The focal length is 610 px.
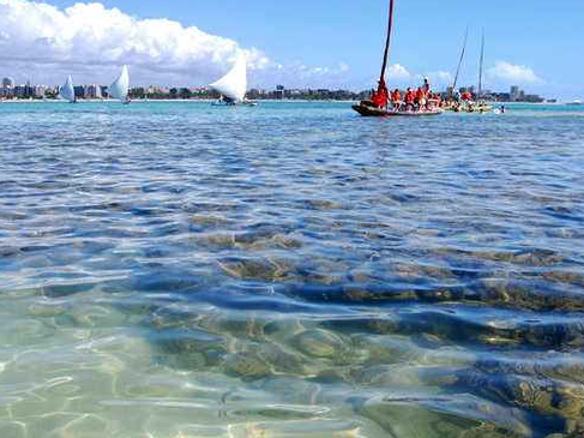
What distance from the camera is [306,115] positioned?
71.6 m

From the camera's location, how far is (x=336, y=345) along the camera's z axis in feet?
13.6

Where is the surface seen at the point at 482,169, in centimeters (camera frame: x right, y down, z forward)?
(472, -122, 1487)

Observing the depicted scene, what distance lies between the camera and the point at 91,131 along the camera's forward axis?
32571mm

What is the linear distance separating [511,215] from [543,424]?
5785 millimetres

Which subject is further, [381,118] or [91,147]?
[381,118]

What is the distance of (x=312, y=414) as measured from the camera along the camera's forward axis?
3.28m

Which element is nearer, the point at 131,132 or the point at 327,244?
the point at 327,244

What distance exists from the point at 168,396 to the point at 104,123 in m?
43.4

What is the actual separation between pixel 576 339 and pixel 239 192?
729 centimetres

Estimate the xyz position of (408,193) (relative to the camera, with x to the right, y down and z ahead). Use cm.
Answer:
(205, -44, 1063)

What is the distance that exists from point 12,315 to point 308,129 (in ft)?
110

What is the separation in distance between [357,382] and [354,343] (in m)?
0.53

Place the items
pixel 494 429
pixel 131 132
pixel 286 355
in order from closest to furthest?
pixel 494 429 < pixel 286 355 < pixel 131 132

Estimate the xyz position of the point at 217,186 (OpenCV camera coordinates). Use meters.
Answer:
(-1.39, -0.61, 11.51)

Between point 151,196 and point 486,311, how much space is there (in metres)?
6.83

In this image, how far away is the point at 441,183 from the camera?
1217cm

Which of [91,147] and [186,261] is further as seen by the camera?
[91,147]

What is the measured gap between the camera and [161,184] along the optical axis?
11802mm

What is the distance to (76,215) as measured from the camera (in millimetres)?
8474

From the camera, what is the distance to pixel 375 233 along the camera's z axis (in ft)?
24.1

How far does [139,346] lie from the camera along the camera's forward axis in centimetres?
419

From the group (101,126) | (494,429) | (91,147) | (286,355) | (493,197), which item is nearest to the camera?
(494,429)
